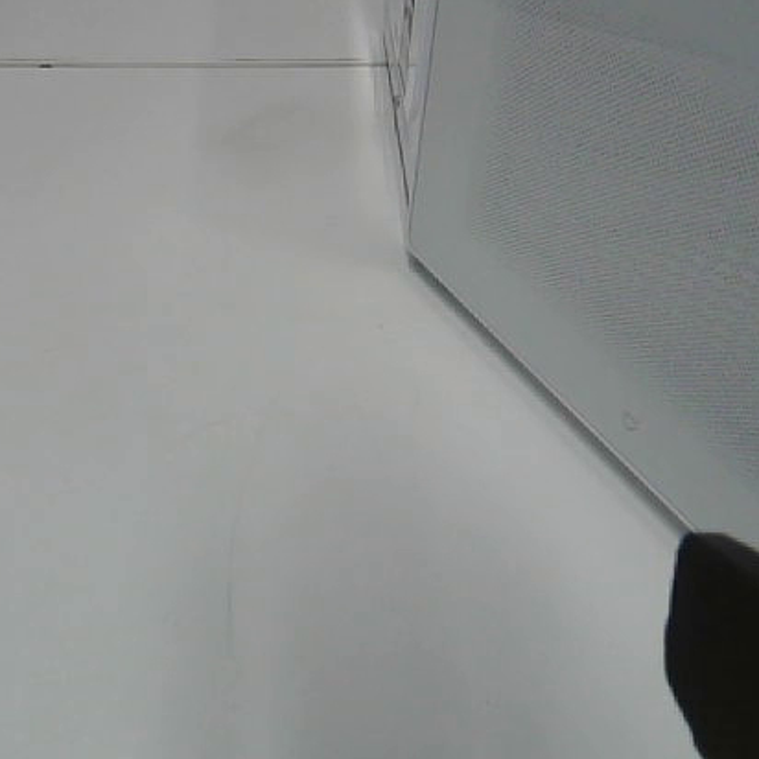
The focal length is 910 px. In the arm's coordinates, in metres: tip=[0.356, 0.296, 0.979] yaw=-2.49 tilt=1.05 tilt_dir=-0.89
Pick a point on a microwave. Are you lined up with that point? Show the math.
Microwave: at (640, 146)
Spot straight below the gripper: below the picture
Gap right in the picture ~ 0.133 m
Gap up in the picture ~ 0.237 m
Picture right, in the arm's axes = (cos(yaw), sin(yaw)) = (cos(-2.49), sin(-2.49)) = (-0.795, -0.606)
Picture up, in the arm's axes = (-sin(yaw), cos(yaw)) = (0.606, -0.795)
Move = gap right * picture right + gap up * picture up = 0.133 * (-0.795, -0.606) + 0.237 * (0.606, -0.795) = (0.038, -0.269) m
Target = tip + move = (0.356, 0.296) + (0.038, -0.269) = (0.394, 0.027) m
Distance to move = sqrt(0.038**2 + (-0.269)**2) = 0.272 m
Lined up (within 0.02 m)? 0.272 >= 0.02, so no
